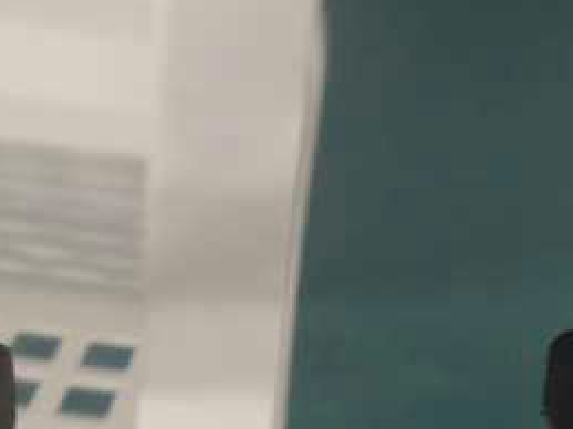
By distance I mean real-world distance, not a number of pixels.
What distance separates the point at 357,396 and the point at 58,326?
0.210 ft

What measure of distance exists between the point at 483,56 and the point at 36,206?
9.2cm

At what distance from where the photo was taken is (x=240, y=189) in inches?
6.19

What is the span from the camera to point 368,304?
29.0 centimetres

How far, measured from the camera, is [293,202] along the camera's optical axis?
0.157 meters

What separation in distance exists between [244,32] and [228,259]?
0.086ft

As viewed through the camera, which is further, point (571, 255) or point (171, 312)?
point (571, 255)

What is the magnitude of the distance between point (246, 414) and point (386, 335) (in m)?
0.126

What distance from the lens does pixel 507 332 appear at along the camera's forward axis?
0.944ft

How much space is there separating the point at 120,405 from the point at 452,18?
0.093 metres

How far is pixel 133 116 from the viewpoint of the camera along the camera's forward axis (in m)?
0.277

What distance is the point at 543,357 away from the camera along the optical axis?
0.289m

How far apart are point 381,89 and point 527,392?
0.070 m

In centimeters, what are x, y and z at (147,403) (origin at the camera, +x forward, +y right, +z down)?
(17.0, -1.7, 2.2)

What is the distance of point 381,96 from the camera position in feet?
0.891

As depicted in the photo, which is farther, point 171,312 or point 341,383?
point 341,383

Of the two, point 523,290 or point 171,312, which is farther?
point 523,290

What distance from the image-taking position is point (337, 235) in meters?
0.284

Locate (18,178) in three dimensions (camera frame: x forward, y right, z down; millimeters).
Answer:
(285, -53, -7)

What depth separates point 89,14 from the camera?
0.885ft

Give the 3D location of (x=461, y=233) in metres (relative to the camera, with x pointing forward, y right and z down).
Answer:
(0.280, 0.034, 0.004)
